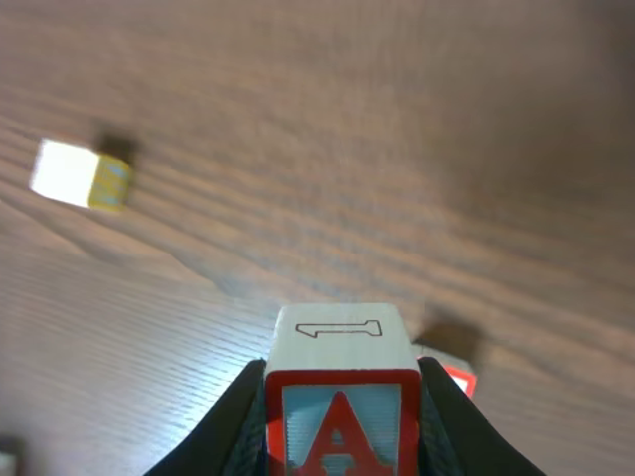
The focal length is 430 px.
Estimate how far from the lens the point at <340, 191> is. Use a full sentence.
The range from the camera to the point at <340, 191> is 0.239 meters.
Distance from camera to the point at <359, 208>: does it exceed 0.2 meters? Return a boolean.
true
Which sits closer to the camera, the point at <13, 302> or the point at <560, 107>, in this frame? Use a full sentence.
Of the two, the point at <13, 302> and the point at <560, 107>, the one nearest the camera is the point at <560, 107>.
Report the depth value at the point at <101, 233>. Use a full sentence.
The point at <101, 233> sits 0.268 meters from the camera.
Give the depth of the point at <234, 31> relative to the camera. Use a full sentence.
The depth of the point at <234, 31> is 0.260 meters.
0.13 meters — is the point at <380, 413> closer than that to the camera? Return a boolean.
true
